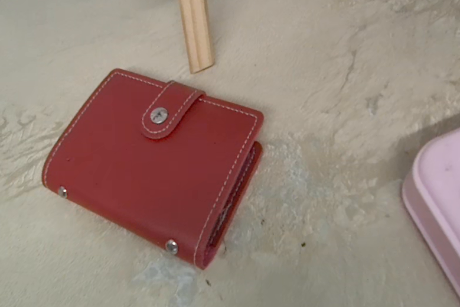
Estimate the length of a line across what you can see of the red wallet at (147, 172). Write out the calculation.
Real size ≈ 8.0 cm
Edges: (121, 225), (190, 87)
Size in pixels = √((190 − 121)² + (225 − 87)²) = 154 px
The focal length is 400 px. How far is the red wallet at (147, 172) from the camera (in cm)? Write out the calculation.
Depth = focal length × real size ÷ size in pixels = 400 × 8.0 ÷ 154 = 20.8 cm
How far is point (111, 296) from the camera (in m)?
0.200
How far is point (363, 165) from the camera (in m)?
0.203
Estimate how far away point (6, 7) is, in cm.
33.4
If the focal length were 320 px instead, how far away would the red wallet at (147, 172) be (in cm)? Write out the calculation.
Depth = focal length × real size ÷ size in pixels = 320 × 8.0 ÷ 154 = 16.6 cm
